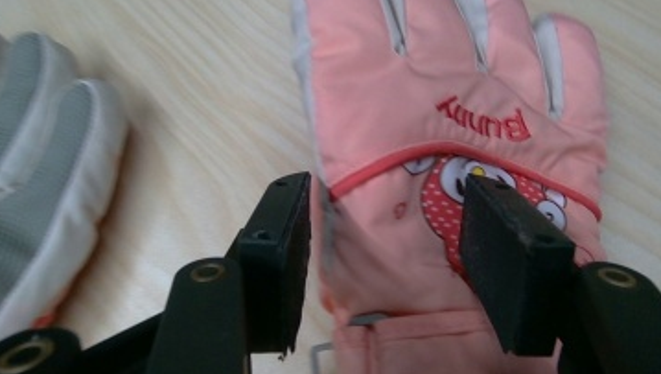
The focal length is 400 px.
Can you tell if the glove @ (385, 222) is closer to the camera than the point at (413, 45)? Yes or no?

yes

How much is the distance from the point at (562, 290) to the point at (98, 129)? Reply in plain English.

Straight-line distance, the point at (562, 290) to the point at (98, 129): 154 millimetres.

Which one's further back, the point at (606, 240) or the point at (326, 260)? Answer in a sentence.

Seen from the camera, of the point at (606, 240) and the point at (326, 260) the further one is the point at (606, 240).

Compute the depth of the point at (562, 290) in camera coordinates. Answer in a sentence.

The estimated depth of the point at (562, 290) from the camera is 66 millimetres.

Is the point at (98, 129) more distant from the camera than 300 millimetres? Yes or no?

no

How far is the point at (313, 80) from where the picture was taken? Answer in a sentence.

Seen from the camera, the point at (313, 80) lies at a depth of 92 millimetres.

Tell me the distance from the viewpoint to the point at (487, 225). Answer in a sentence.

The point at (487, 225) appears at a camera distance of 80 millimetres.

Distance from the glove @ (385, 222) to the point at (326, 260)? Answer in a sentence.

The segment joining the point at (326, 260) and the glove @ (385, 222) has a length of 16 millimetres.

